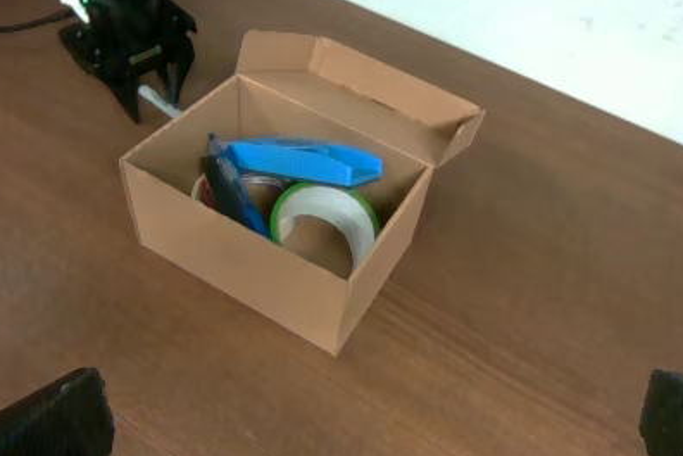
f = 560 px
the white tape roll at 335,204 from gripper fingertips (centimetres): 36.8
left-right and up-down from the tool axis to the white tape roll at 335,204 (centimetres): 4.0 left, 12.9 down
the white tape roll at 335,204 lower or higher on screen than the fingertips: higher
